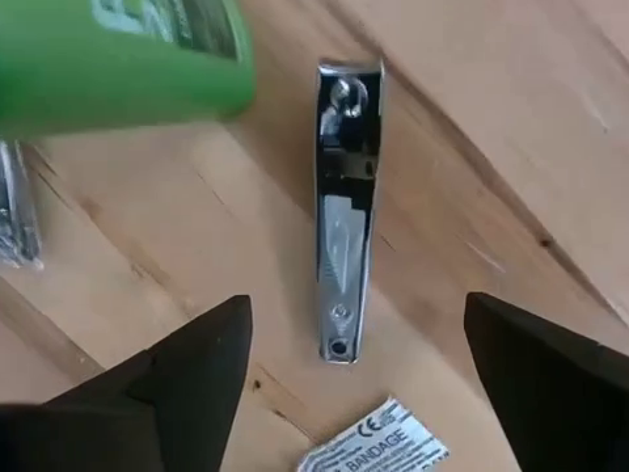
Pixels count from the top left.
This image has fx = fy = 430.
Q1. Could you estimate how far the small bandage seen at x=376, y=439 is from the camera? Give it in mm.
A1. 136

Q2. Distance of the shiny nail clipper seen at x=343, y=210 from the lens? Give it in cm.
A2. 10.5

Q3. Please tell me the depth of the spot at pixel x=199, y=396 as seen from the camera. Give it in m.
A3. 0.072

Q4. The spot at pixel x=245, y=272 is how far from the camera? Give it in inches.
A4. 5.0

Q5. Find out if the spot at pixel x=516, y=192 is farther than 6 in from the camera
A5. No.

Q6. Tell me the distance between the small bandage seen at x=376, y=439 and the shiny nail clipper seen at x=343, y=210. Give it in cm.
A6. 7.9

